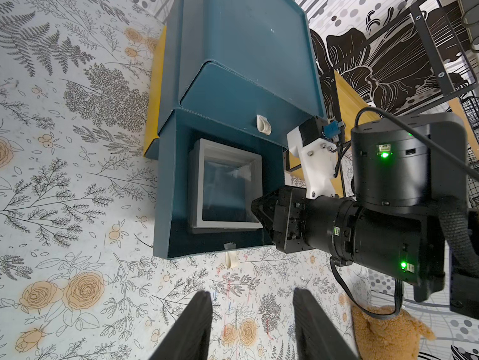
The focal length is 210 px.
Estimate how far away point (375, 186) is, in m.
0.161
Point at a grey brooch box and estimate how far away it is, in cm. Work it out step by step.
Location: (196, 184)
Edge pixels: (225, 145), (225, 231)
Size in the image = 231 - 145 = 86 px
Real size ≈ 11.6 cm
Depth = focal length · real size / size in the image = 210 · 11.6 / 86 = 28.3 cm
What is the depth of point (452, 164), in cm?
13.6
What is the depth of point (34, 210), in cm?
24.9
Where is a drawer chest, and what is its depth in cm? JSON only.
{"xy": [238, 54], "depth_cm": 21.6}
